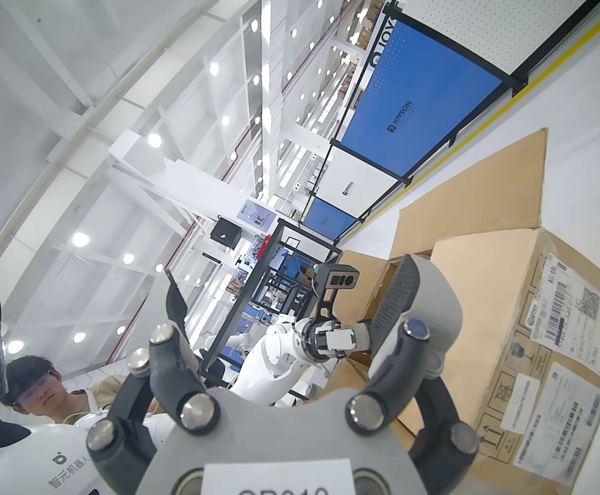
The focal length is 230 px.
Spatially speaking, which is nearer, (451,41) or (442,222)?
(442,222)

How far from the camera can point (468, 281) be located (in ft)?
0.846

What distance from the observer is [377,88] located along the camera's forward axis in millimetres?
2054

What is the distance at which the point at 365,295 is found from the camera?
0.497 metres

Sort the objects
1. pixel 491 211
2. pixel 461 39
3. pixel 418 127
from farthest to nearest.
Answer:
pixel 418 127
pixel 461 39
pixel 491 211

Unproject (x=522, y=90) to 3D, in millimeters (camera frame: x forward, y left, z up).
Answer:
(1422, -1687, 1174)

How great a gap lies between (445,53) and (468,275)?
227.1 centimetres

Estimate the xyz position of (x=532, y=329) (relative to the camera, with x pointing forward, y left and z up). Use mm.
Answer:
(190, -222, -72)

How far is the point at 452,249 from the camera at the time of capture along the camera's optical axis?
30.8cm

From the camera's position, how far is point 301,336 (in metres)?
0.401

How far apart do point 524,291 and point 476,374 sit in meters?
0.090

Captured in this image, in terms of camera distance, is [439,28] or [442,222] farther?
[439,28]

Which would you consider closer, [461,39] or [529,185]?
[529,185]

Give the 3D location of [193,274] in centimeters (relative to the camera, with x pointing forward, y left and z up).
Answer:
(652.7, 284.4, -75.3)

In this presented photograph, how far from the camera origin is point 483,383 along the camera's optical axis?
0.625 feet

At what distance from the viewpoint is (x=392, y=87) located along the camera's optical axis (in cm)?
200.0

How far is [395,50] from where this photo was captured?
171.5 cm

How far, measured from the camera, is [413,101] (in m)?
2.016

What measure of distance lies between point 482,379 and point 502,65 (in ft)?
7.887

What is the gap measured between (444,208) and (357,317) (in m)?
0.274

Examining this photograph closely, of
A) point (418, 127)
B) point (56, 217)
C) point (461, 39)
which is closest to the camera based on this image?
point (461, 39)

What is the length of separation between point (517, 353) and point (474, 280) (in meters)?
0.087

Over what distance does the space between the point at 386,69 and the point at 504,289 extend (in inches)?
95.45
